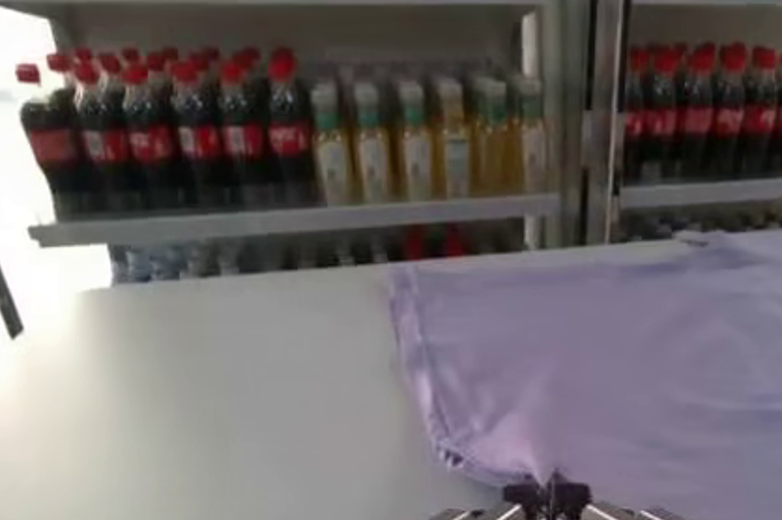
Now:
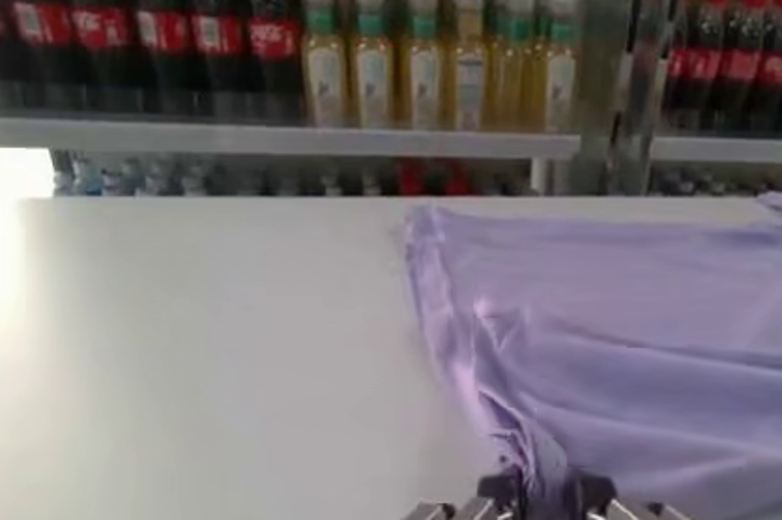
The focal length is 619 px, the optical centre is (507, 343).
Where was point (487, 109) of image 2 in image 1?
[473, 179]
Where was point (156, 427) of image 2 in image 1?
[209, 430]
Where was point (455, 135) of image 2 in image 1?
[448, 203]
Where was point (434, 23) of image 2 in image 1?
[422, 112]
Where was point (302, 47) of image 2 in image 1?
[312, 143]
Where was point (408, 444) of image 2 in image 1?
[374, 431]
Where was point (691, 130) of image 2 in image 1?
[657, 179]
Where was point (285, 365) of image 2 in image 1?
[294, 388]
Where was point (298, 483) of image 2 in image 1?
[300, 456]
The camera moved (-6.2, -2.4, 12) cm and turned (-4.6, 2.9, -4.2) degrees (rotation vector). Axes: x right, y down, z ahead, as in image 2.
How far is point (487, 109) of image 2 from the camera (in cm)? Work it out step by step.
Match in image 1: (473, 179)
Lens distortion: small
With the camera's turn undone = (473, 179) rotated by (4.6, -2.9, 4.2) degrees = (455, 121)
Parallax in x = 455 - 487 = -32 px
Pixels from centre = 455 - 507 = -52 px
Depth = (focal length * move right - pixels from centre * move ahead) / parallax = (619 * (-6.2) - (-52) * 12) / (-32) = (-3837.8 - (-624)) / (-32) = -3213.8 / (-32) = 100.4 cm
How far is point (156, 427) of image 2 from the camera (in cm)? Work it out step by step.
Match in image 1: (209, 430)
Lens distortion: small
With the camera's turn undone = (209, 430) rotated by (4.6, -2.9, 4.2) degrees = (168, 358)
Parallax in y = 358 - 427 = -69 px
Pixels from centre = 358 - 343 = 15 px
Depth = (focal length * move down - pixels from centre * move ahead) / parallax = (619 * (-2.4) - 15 * 12) / (-69) = (-1485.6 - 180) / (-69) = -1665.6 / (-69) = 24.1 cm
